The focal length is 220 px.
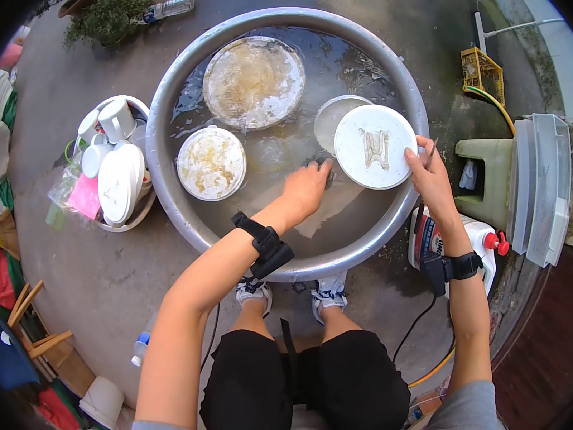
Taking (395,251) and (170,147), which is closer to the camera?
(170,147)

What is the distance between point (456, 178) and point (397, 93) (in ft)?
1.208

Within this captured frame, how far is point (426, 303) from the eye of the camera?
62.3cm

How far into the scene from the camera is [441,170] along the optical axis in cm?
25.7

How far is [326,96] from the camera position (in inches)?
16.75

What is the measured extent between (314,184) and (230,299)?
456 millimetres

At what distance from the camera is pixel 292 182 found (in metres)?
0.368

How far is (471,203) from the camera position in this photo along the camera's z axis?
449mm

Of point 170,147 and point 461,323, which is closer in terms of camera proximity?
point 461,323

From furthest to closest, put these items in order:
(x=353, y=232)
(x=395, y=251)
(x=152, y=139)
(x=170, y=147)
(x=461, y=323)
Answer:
1. (x=395, y=251)
2. (x=353, y=232)
3. (x=170, y=147)
4. (x=152, y=139)
5. (x=461, y=323)

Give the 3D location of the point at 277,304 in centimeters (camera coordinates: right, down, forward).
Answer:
(-2.9, 26.4, 61.4)

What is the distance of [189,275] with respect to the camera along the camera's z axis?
23.6 cm

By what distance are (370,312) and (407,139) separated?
562 millimetres

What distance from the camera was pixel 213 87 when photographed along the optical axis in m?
0.360

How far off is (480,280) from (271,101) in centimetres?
47.0

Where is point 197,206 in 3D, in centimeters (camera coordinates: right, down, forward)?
(-18.5, -1.8, 43.4)

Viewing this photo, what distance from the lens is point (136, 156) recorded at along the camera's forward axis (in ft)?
1.111

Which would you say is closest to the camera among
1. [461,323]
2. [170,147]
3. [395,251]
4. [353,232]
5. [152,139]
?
[461,323]

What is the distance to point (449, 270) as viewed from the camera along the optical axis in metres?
0.255

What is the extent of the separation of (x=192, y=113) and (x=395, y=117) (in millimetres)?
365

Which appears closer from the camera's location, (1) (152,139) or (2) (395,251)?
(1) (152,139)

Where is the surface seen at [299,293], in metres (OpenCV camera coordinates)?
(0.037, 0.229, 0.610)

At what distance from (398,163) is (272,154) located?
0.747 ft
